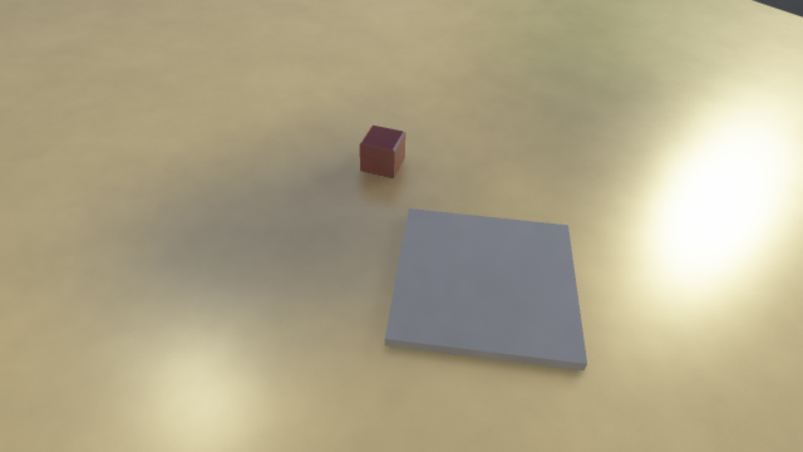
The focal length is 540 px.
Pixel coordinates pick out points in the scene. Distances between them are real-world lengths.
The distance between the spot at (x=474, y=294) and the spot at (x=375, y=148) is 13.4 centimeters.
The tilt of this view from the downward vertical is 47 degrees.
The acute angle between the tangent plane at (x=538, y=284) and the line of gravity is 90 degrees.
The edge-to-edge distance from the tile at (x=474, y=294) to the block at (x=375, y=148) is 4.0 centimeters.
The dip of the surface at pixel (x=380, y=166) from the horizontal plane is 90 degrees.
